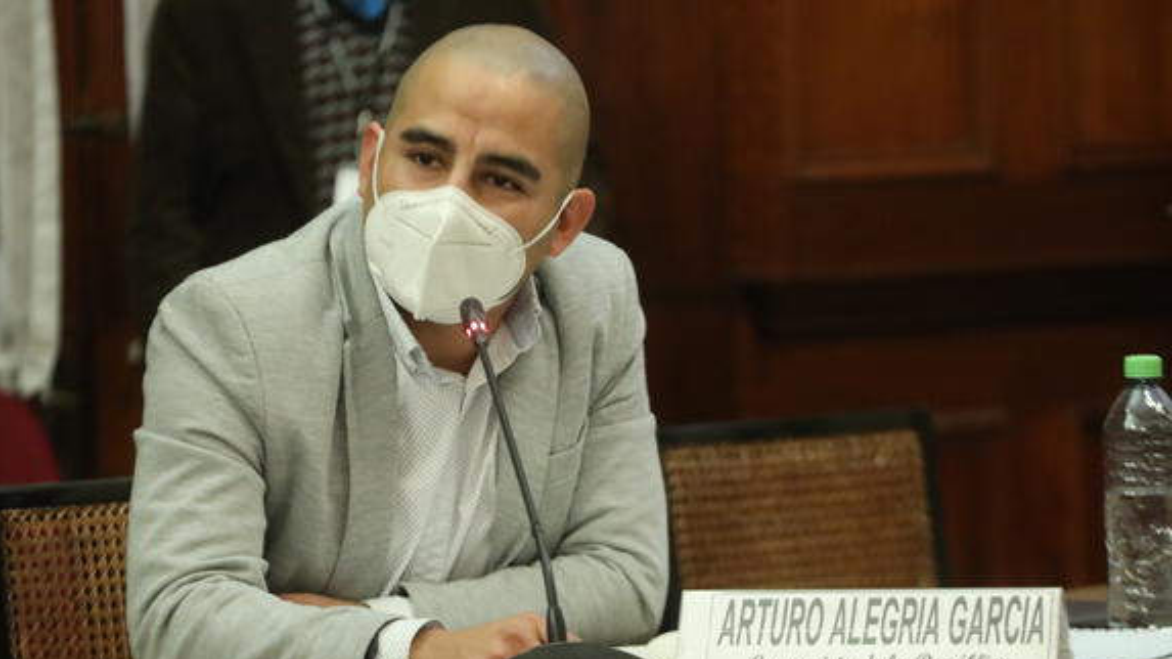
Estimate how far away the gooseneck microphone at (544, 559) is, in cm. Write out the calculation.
Edges: (469, 298), (562, 642)
Real size across the line of sight ≈ 24.2 cm
Size in pixels = √((562 − 469)² + (642 − 298)²) = 356 px
Focal length ≈ 7840 px
Distance from the camera = focal length × real size ÷ size in pixels = 7840 × 24.2 ÷ 356 = 532.9 cm
